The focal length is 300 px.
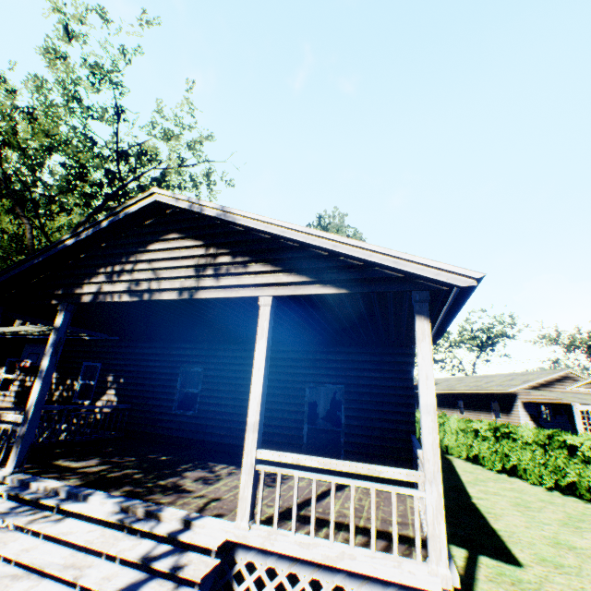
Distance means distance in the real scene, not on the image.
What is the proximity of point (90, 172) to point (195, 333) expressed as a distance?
18580mm

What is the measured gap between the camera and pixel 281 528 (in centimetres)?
440

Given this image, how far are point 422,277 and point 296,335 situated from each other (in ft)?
16.3

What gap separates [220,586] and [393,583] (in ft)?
7.65

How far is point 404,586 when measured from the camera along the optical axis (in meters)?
3.47

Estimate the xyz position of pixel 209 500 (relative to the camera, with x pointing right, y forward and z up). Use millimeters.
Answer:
(-1540, 5270, -3664)

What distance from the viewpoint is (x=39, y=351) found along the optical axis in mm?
13172

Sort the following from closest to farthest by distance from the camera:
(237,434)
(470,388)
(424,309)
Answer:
(424,309) → (237,434) → (470,388)

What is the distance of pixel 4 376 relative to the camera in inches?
549

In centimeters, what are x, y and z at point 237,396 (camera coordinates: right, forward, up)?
(-196, 1003, -343)

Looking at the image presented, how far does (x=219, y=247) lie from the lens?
5.87m

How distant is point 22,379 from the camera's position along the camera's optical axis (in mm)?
13445

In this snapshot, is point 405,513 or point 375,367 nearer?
point 405,513

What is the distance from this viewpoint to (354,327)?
6.96 meters

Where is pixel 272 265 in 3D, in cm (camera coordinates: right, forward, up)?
(-41, 535, 54)

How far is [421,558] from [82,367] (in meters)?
13.8

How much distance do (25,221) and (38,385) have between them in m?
20.1

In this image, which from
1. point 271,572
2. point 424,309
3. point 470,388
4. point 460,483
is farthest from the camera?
point 470,388

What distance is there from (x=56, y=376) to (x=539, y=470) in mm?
20763

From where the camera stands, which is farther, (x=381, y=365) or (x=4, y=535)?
(x=381, y=365)

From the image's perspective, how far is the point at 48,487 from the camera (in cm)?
517

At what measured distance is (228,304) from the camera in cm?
583

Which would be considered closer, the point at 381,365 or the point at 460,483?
the point at 381,365
